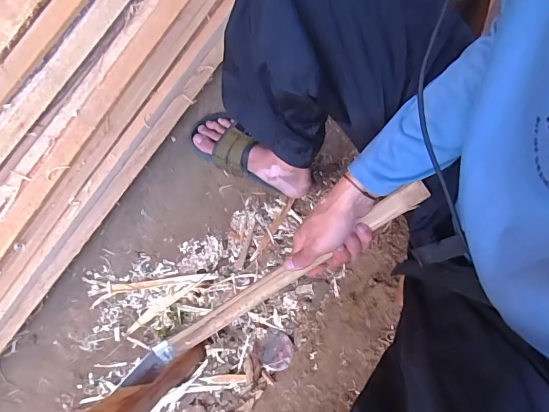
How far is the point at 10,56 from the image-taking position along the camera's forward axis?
531mm

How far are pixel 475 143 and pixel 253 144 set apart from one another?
1.427 ft

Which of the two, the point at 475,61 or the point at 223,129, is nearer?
the point at 475,61

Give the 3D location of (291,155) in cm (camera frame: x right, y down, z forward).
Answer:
(3.0, -8.7, 69.5)

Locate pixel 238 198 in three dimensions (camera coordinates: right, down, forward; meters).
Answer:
(-0.076, -0.016, 0.850)

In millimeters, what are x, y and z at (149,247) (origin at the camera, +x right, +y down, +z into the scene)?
(-252, 84, 810)

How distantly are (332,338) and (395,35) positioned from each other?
1.858 feet

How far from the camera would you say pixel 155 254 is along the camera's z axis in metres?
0.816

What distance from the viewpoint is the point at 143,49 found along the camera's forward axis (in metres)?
0.609

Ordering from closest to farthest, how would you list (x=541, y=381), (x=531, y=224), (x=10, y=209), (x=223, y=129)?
(x=531, y=224)
(x=541, y=381)
(x=10, y=209)
(x=223, y=129)

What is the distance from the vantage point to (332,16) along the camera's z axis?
454 mm

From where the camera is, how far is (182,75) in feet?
2.227

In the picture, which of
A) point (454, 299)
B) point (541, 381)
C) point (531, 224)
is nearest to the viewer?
point (531, 224)

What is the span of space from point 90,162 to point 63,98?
103 millimetres

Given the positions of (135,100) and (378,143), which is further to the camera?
(135,100)

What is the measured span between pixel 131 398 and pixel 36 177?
1.127ft

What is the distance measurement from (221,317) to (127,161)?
1.040 ft

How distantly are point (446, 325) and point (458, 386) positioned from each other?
0.066 metres

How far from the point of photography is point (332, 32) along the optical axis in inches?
18.39

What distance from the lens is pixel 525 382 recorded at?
0.390 meters

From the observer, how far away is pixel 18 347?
0.763 meters

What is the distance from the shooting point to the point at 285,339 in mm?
808

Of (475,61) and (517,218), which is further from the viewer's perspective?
(475,61)
